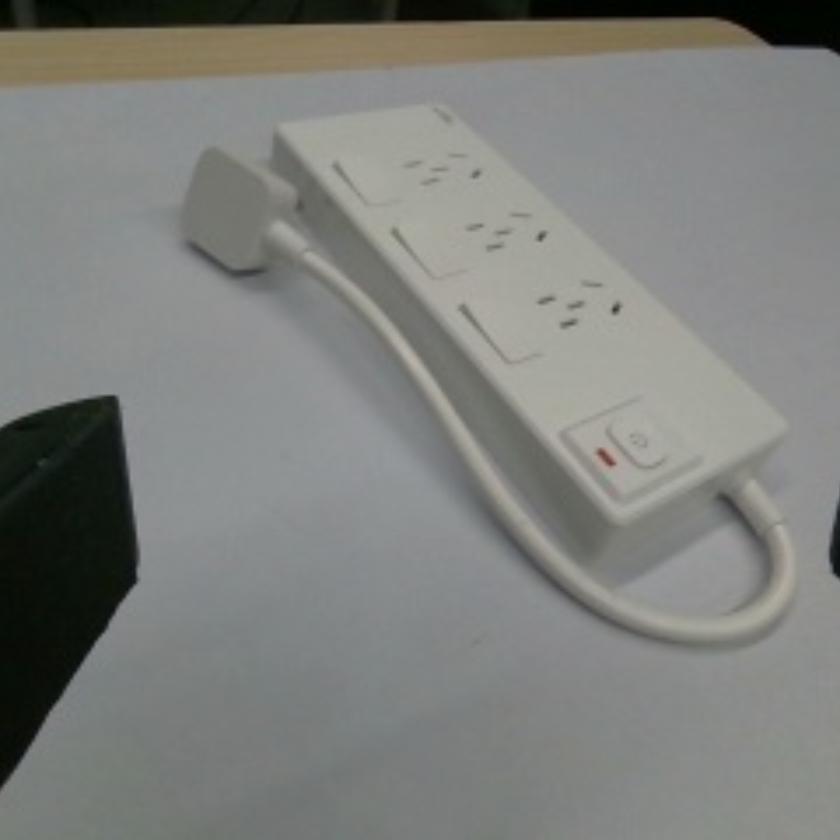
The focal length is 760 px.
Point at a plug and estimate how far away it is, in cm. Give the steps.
Pixel: (239, 197)
Opposite edges: (212, 257), (255, 165)
Apparent size = √((255 - 212)² + (257 - 165)²) = 102 px
Physical size ≈ 3.7 cm
Distance from the camera = focal length · physical size / apparent size = 760 · 3.7 / 102 = 27.6 cm
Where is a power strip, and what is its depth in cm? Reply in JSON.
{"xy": [610, 411], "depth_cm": 23.6}
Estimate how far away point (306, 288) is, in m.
0.282
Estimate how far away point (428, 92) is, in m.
0.400
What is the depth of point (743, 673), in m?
0.216
